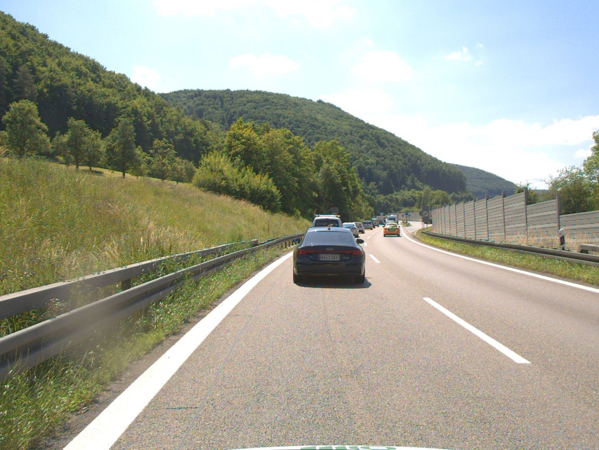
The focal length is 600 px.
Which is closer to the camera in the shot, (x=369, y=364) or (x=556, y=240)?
(x=369, y=364)

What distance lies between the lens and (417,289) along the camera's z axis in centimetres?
1418

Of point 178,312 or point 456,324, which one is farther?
point 456,324

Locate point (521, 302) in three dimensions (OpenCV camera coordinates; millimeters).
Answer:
(4465, 1484, 12062)

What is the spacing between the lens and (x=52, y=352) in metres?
4.94

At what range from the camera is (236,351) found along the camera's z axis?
729 centimetres

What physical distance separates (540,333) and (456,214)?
40.8 m

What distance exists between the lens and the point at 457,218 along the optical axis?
47.9 metres

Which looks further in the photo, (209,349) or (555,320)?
(555,320)

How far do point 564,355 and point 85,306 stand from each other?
221 inches

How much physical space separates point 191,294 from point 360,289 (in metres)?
5.15

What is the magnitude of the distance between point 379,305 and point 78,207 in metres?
9.71

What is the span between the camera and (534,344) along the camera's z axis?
25.6 ft

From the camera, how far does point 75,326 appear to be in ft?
19.1

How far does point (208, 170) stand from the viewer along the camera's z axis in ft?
244

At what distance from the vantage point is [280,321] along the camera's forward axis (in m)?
9.54

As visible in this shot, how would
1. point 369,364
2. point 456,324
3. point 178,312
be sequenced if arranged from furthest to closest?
1. point 456,324
2. point 178,312
3. point 369,364

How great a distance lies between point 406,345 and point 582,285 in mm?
9546

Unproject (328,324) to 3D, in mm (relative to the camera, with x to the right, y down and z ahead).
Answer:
(443, 1444, 9195)

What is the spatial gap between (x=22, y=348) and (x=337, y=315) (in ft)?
20.2

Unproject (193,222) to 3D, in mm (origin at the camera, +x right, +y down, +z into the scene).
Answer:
(-6110, -140, 35165)

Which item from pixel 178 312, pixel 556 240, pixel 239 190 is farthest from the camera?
pixel 239 190

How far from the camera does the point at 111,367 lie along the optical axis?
19.5 ft
